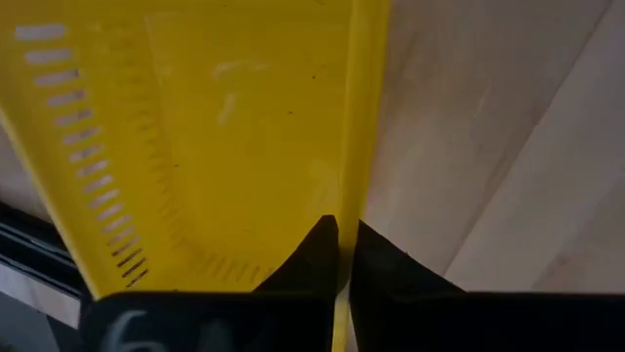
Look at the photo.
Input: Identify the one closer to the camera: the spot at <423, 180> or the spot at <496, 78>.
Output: Pretty sure it's the spot at <496, 78>.
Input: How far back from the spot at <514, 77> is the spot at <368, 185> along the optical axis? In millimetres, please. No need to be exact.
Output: It's 47mm deeper.
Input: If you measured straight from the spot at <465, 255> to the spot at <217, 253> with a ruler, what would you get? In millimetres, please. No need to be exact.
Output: Roughly 170mm in a straight line.
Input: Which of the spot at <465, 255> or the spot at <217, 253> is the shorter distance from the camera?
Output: Going with the spot at <465, 255>.
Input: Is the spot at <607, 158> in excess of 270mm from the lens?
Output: no
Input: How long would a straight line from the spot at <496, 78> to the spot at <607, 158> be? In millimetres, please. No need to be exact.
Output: 68mm or so.
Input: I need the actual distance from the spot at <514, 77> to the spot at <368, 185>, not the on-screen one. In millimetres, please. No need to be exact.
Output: Straight line: 94mm.
